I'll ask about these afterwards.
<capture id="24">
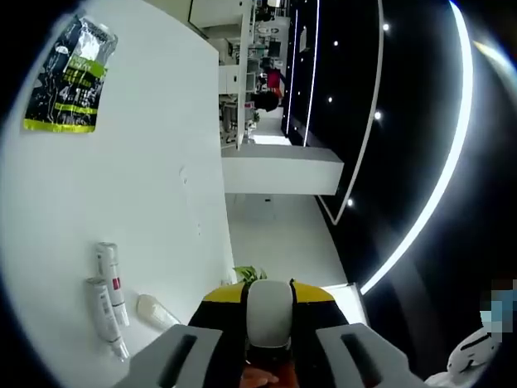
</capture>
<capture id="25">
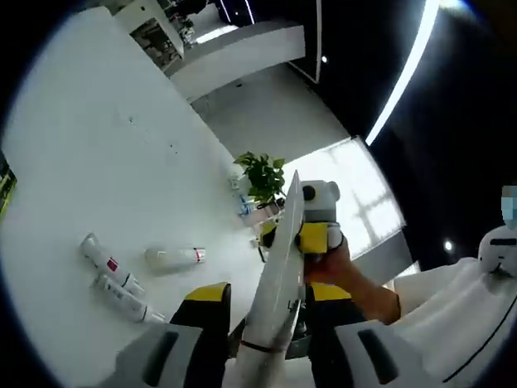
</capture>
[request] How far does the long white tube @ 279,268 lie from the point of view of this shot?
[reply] The long white tube @ 279,268 sits about 0.11 m away.
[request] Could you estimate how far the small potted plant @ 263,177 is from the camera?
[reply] The small potted plant @ 263,177 sits about 1.07 m away.
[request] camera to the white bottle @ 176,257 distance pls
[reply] Close to 0.29 m.
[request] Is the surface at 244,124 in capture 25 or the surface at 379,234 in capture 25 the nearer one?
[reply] the surface at 379,234 in capture 25
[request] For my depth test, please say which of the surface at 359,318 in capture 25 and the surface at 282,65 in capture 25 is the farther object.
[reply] the surface at 282,65 in capture 25
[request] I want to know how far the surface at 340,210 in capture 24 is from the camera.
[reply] Looks like 3.10 m.
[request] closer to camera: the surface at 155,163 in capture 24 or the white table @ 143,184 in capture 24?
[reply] I'd say the white table @ 143,184 in capture 24.
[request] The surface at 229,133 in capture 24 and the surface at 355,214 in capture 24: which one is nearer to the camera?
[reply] The surface at 355,214 in capture 24 is in front.
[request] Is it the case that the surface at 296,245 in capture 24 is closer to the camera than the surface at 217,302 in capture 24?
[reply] No
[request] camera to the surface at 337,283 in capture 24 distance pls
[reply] It's roughly 2.39 m from the lens.
